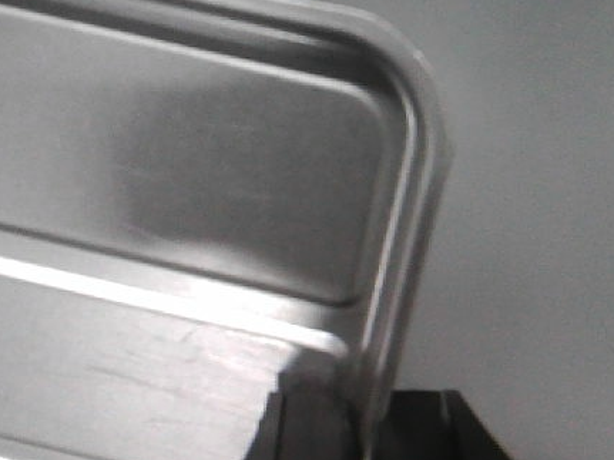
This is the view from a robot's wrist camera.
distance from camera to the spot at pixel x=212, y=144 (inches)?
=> 4.9 inches or so.
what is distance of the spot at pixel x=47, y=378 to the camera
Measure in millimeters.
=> 140 millimeters.
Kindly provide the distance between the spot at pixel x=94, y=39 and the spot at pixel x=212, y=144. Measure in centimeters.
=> It's about 2.5 centimeters.
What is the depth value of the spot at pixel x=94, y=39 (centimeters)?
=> 12.0 centimeters, roughly.
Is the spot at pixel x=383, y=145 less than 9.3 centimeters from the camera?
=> nope
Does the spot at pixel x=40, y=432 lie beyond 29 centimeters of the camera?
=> nope
